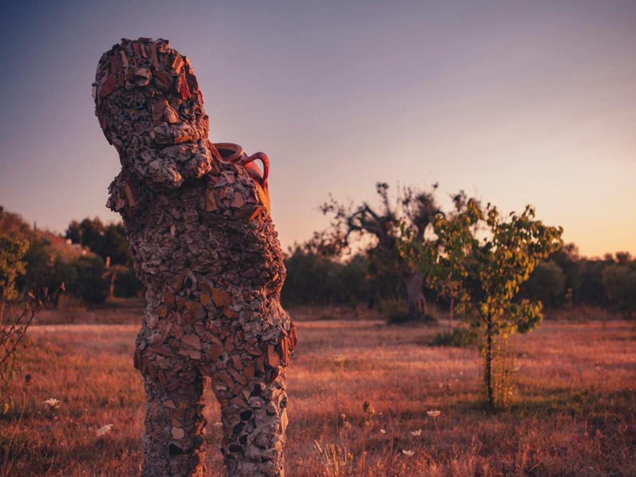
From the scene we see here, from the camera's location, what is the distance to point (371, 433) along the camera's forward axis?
592 centimetres

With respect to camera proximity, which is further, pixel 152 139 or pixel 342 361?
pixel 342 361

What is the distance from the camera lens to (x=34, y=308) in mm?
5075

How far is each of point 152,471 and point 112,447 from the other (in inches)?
99.5

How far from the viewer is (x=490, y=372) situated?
281 inches

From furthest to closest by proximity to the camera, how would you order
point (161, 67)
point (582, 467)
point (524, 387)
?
point (524, 387)
point (582, 467)
point (161, 67)

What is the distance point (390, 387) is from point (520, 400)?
2.14m

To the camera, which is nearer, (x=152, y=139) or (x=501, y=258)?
(x=152, y=139)

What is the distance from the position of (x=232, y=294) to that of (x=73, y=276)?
3577cm

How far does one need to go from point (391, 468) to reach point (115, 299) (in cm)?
3956

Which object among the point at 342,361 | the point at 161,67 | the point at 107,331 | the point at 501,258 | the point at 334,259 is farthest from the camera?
the point at 334,259

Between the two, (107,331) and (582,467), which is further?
(107,331)

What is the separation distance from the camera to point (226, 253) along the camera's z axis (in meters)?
3.03

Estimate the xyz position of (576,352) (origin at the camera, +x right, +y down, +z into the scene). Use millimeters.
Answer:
(7157, 3158, 12715)

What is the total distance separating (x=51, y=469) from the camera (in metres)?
4.31

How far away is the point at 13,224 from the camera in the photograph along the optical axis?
40.3 metres

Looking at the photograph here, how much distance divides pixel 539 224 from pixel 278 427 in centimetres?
531

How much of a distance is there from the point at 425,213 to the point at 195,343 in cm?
2347

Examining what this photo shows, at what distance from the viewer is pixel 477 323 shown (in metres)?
7.40

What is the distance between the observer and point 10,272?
10986 millimetres

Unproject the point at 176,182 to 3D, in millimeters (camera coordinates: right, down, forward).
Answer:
(-851, -337, 2764)

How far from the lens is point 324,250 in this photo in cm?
2708

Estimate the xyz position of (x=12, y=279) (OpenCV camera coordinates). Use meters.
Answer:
(-6.81, 0.92, 10.30)
